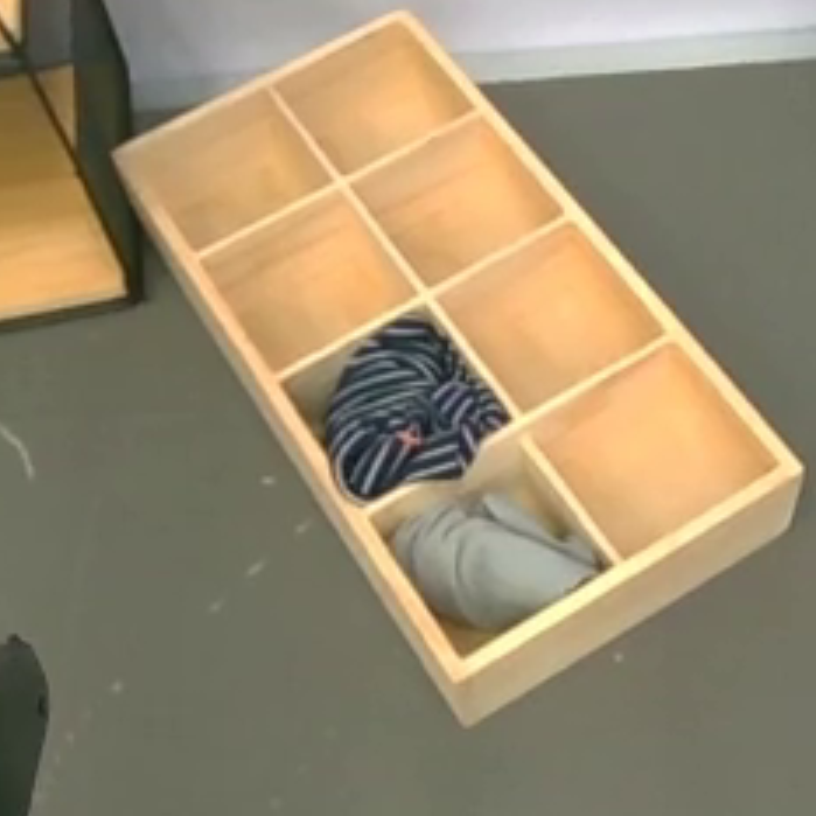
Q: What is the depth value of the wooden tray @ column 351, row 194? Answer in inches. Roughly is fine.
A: Approx. 24 in
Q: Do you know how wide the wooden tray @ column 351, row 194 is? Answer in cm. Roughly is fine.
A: Approx. 17 cm
